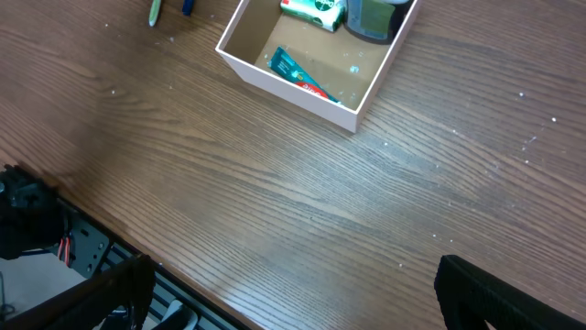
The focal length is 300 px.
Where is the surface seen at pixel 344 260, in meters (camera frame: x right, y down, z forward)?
(0.073, 0.130, 0.396)

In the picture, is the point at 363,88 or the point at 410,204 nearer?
the point at 410,204

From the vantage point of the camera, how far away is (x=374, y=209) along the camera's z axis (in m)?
0.396

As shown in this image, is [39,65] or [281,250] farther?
[39,65]

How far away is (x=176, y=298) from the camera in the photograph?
1.367 ft

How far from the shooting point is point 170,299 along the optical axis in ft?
1.369

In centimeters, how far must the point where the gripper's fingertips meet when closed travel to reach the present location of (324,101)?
25.4

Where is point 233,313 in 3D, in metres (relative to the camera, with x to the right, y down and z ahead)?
(-0.079, 0.212, 0.416)

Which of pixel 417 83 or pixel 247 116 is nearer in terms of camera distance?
pixel 417 83

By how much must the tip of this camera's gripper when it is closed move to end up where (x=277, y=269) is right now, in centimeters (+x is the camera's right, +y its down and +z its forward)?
(-1.7, 11.3, 31.7)

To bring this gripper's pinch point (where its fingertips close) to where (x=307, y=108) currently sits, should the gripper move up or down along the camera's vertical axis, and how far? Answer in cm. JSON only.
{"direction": "up", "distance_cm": 11.1}

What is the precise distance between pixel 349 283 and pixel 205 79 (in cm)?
36.7

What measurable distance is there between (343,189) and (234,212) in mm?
160

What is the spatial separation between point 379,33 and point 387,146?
14.9cm

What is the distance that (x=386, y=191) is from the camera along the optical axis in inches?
15.58

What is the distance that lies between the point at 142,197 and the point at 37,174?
21.2 centimetres

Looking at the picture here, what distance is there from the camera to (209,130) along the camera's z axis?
45.4cm

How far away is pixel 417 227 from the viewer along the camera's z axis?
384mm

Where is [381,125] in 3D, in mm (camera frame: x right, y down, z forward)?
(125, -52, 407)

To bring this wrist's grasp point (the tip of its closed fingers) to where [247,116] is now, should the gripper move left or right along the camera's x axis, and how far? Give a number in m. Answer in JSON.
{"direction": "left", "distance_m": 0.064}

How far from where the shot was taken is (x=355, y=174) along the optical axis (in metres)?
0.406

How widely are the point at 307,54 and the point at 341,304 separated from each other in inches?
13.86

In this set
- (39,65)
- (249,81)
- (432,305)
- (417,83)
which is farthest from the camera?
(39,65)

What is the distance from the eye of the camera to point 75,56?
0.519m

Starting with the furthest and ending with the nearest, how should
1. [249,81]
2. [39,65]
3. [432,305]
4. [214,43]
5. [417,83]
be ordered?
[39,65] → [214,43] → [249,81] → [417,83] → [432,305]

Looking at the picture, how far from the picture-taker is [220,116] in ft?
1.486

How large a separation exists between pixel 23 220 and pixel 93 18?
35.6cm
